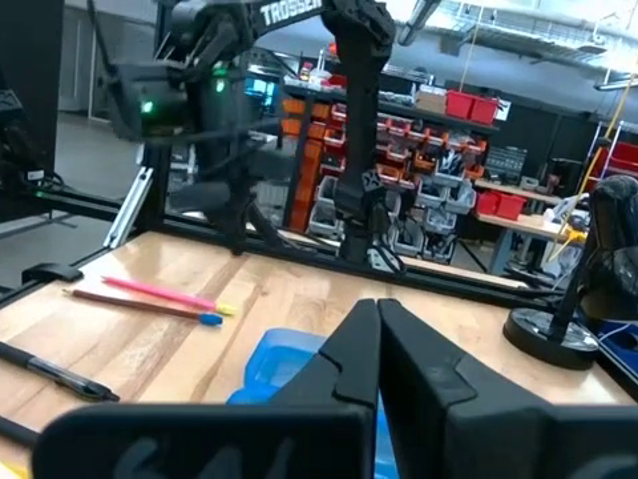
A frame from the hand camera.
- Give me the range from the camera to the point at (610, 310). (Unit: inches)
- 18.6 in.
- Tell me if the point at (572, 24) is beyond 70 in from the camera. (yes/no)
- Yes.
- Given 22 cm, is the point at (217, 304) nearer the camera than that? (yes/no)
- No.
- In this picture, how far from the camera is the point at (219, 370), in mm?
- 411 mm.
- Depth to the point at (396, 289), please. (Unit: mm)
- 705 mm.
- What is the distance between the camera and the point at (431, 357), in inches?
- 2.8 in.
